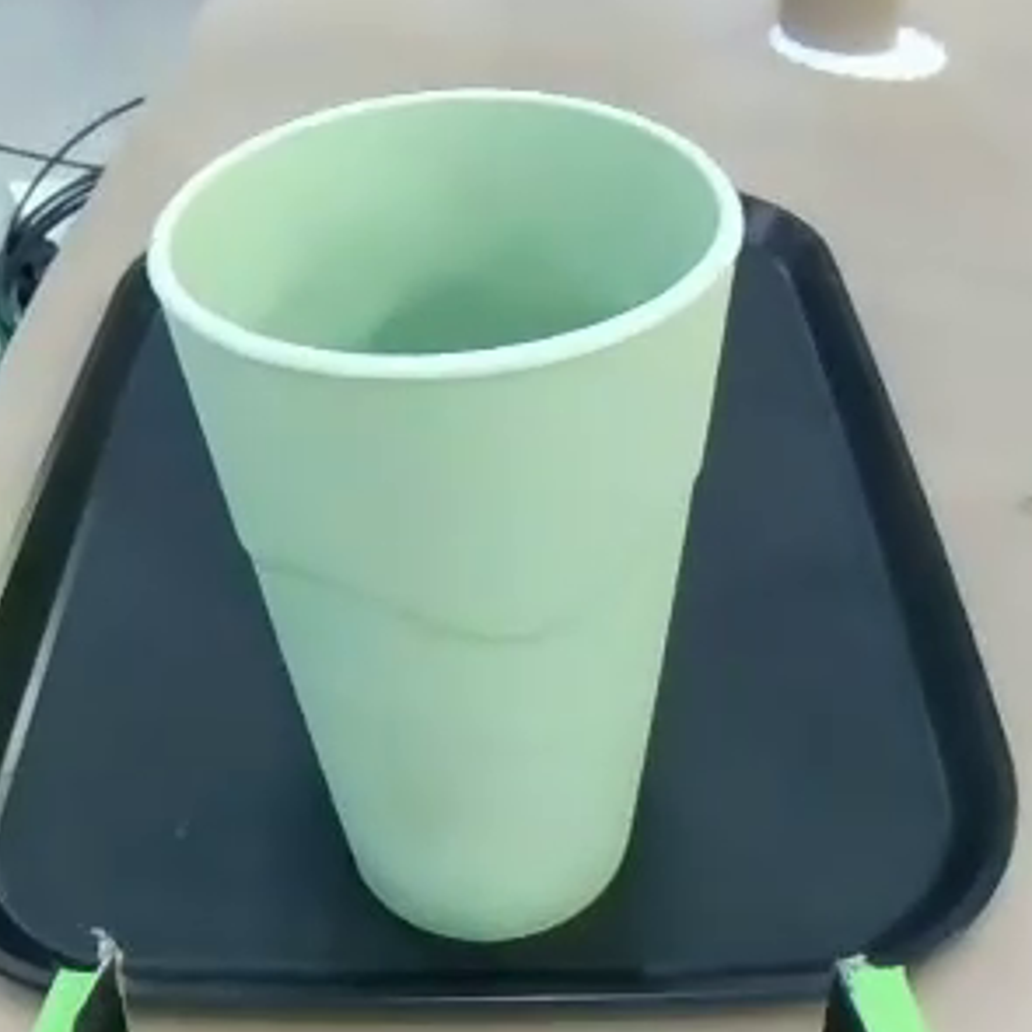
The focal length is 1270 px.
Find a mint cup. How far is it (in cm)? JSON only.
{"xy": [446, 306], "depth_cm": 23.4}
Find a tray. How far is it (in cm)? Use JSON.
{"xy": [127, 785], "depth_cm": 31.3}
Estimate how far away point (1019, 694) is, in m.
0.310
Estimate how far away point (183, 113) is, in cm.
59.7
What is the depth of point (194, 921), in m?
0.284
